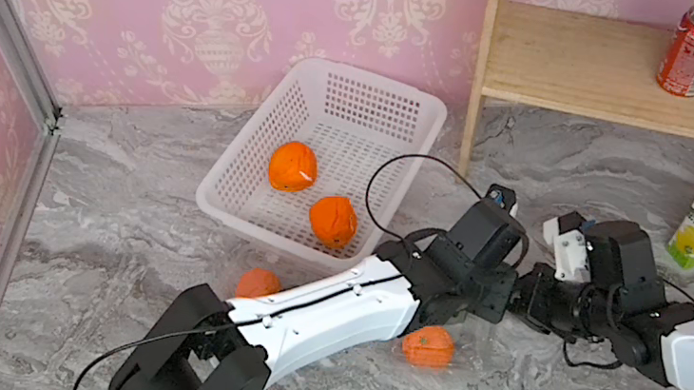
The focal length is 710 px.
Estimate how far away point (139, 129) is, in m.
1.207
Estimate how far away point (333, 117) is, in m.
1.188
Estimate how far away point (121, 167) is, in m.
1.152
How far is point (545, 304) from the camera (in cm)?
80.9
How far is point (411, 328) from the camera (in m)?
0.651
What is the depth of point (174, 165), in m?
1.153
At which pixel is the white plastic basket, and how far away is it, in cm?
(367, 131), 118.6 cm
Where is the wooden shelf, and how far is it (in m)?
(592, 65), 0.994 m
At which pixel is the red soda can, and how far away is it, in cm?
(689, 63), 89.8 cm
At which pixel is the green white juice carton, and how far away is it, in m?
(690, 245), 0.989 m
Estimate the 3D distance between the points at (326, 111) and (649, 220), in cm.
54.1
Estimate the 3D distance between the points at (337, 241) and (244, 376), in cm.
53.0
